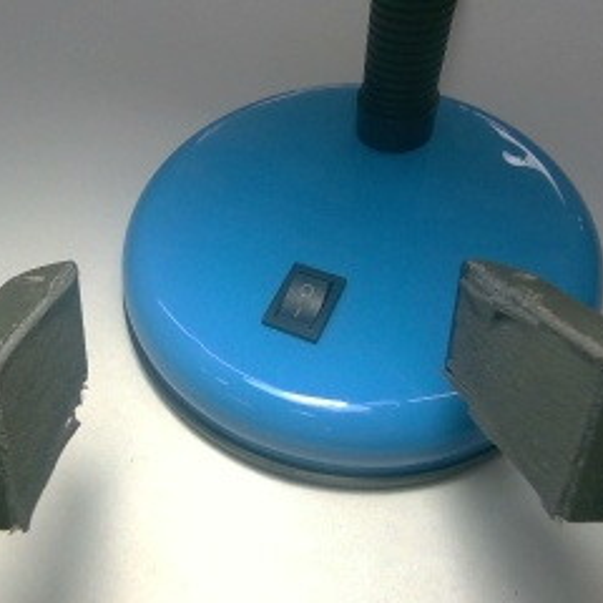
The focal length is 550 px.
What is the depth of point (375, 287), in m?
0.144
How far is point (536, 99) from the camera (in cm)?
21.7
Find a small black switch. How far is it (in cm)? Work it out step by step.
Location: (312, 287)
Endpoints: (280, 289), (330, 314)
Apparent size = sqrt((330 - 280)^2 + (314 - 289)^2) = 56 px
Real size: about 1.4 cm
Depth = focal length * real size / apparent size = 550 * 1.4 / 56 = 13.8 cm
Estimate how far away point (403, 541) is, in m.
0.131
